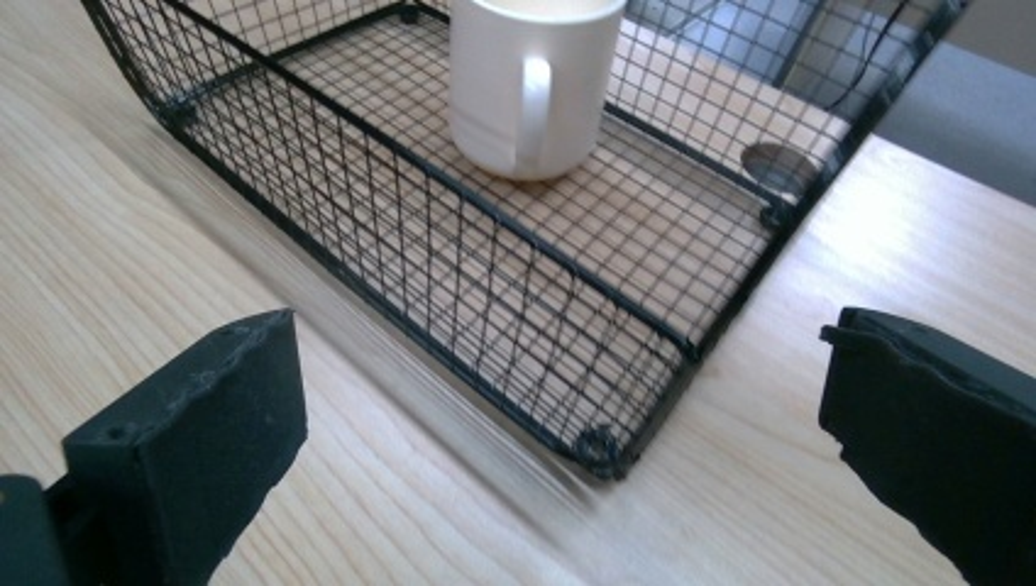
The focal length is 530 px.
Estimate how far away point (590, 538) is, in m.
0.193
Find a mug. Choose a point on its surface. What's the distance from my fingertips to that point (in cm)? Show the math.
Where the fingertips would meet: at (559, 323), depth ~ 11.2 cm
Mug: at (531, 45), depth ~ 22.1 cm
Ahead = object depth - fingertip depth = 22.1 - 11.2 = 10.9 cm
Right of the fingertips ~ -0.3 cm
Down from the fingertips ~ -11.0 cm
Straight-line distance = sqrt(ahead**2 + right**2 + down**2) = sqrt(10.9**2 + (-0.3)**2 + (-11.0)**2) = 15.5 cm
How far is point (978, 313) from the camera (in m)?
0.271
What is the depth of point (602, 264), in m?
0.266
